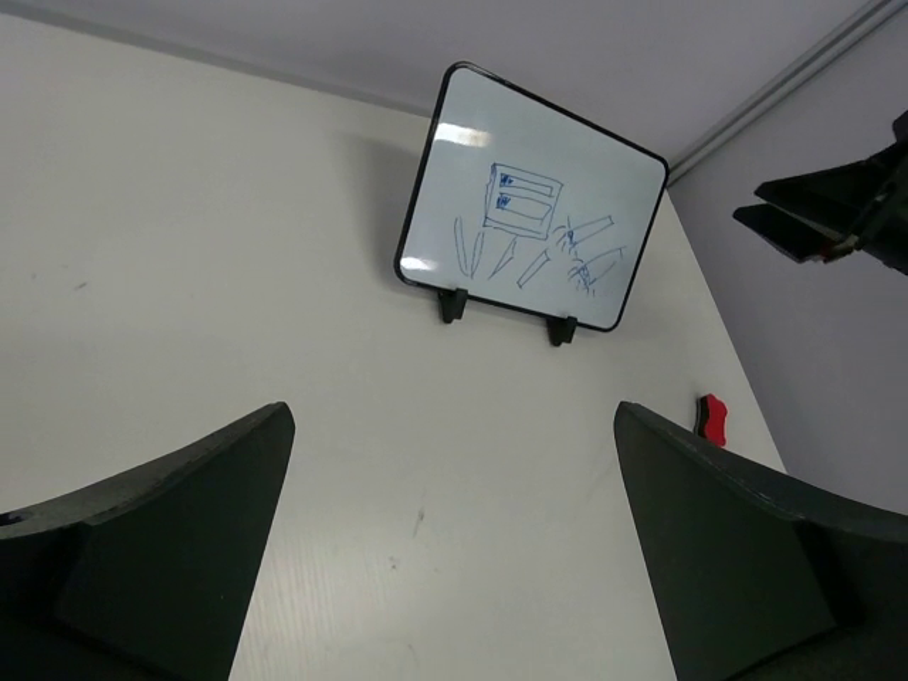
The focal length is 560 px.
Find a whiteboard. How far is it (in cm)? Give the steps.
Position in the image: (534, 205)
Edges: (507, 305), (560, 109)
Apparent size = √((560 − 507)² + (305 − 109)²) = 203 px
True size ≈ 20.2 cm
Distance from the camera = focal length × true size ÷ apparent size = 560 × 20.2 ÷ 203 = 55.7 cm
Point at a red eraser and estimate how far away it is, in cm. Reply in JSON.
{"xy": [711, 407], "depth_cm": 73.4}
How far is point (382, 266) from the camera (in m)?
0.560
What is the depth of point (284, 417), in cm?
14.7
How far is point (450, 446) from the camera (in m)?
0.520
